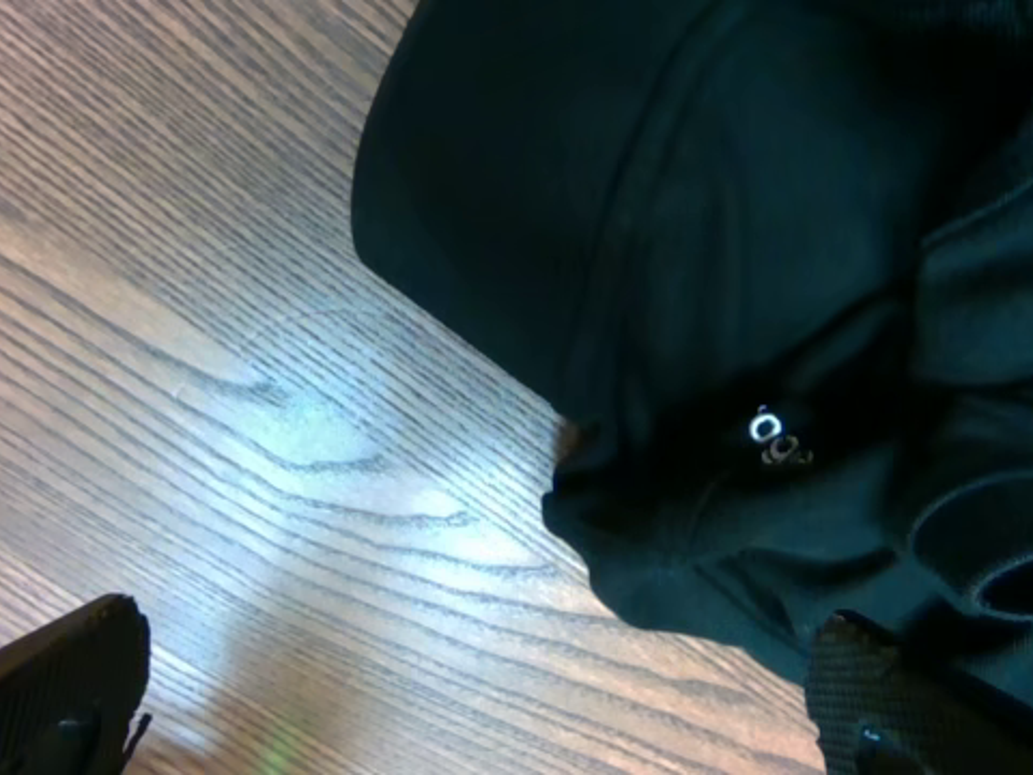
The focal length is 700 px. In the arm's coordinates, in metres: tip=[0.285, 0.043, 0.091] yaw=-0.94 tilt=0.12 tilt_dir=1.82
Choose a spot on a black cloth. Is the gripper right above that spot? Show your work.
Black cloth: pixel (741, 205)
Going straight down, the gripper lands at: (520, 372)
Gap right in the image ≈ 0.048 m
Gap up in the image ≈ 0.045 m
Image right, in the arm's axes = (cos(yaw), sin(yaw)) = (cos(-0.94), sin(-0.94)) = (0.590, -0.808)
Image up, in the arm's axes = (-sin(yaw), cos(yaw)) = (0.808, 0.590)
Move = gap right × image right + gap up × image up = 0.048 × (0.590, -0.808) + 0.045 × (0.808, 0.590) = (0.065, -0.012) m
Goal = tip + move = (0.285, 0.043) + (0.065, -0.012) = (0.350, 0.031) m
Distance to move = √(0.065² + (-0.012)²) = 0.066 m
Lined up (within 0.02 m)? 0.066 ≥ 0.02, so no
